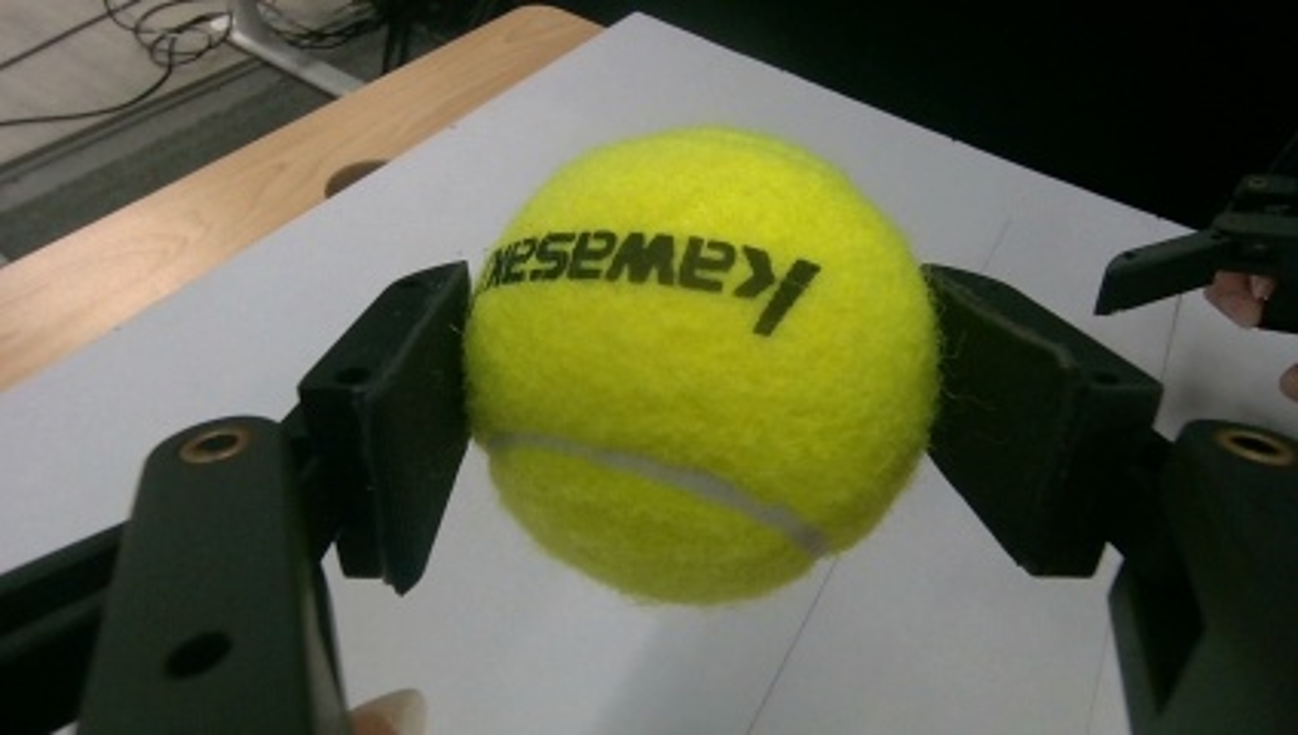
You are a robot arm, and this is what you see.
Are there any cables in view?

Yes, there are dark cables on the floor at the top left.

Tell me how wide the fuzzy yellow-green tennis ball at (702, 359) is. Reply in plain English.

A grasp on the fuzzy yellow-green tennis ball at (702, 359) requires a jaw opening of about 6.4 cm.

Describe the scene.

A black two-jawed gripper holds a yellow-green tennis ball with upside-down black lettering above a white surface on a table. Part of another black gripper and some fingers show at the right edge. Tangled black cables lie on the floor at the top left.

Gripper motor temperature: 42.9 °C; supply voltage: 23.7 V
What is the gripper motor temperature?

42.9 °C

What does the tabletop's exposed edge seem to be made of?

It seems to be made of light brown wood or a wood-look laminate.

Give me the depth of the fuzzy yellow-green tennis ball at (702, 359). Reply in plain English.

The camera sees the fuzzy yellow-green tennis ball at (702, 359) at a depth of 7.8 cm.

